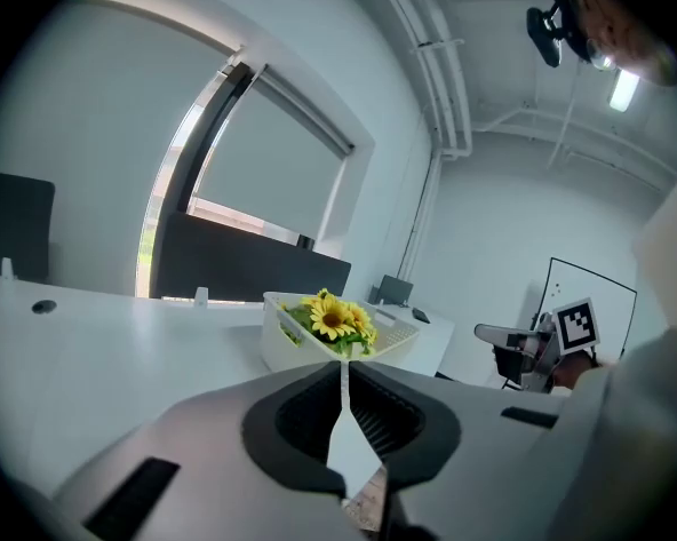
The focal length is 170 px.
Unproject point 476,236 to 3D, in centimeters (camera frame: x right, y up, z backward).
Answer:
(156.7, 40.9, -163.8)

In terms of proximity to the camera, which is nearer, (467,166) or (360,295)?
(360,295)

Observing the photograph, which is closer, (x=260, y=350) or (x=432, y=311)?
(x=260, y=350)

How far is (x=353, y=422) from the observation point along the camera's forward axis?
233mm

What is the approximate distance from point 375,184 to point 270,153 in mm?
641

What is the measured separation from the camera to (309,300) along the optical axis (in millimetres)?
351

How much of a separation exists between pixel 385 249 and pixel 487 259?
4.171 ft

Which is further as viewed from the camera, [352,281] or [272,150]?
[352,281]

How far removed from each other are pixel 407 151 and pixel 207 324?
67.31 inches

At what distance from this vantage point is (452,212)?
5.919 ft

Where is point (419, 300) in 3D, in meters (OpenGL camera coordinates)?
(0.960, -0.351, -1.917)

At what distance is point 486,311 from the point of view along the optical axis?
150.1 cm

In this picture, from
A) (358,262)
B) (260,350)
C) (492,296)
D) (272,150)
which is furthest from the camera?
(492,296)

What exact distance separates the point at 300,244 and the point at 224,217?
1.537 feet

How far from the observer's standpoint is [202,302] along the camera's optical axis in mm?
435

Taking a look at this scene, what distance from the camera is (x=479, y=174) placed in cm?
163.8

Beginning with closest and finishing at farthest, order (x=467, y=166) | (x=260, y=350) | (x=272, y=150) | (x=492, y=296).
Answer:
(x=260, y=350) → (x=272, y=150) → (x=492, y=296) → (x=467, y=166)

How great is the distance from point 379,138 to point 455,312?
6.067 feet

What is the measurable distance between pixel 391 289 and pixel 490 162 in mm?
2149

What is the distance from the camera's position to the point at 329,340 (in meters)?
0.291

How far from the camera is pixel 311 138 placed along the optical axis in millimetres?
814

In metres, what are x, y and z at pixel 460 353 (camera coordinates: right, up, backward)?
(1.385, -0.945, -1.585)

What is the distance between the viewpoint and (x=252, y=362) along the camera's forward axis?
31.0cm
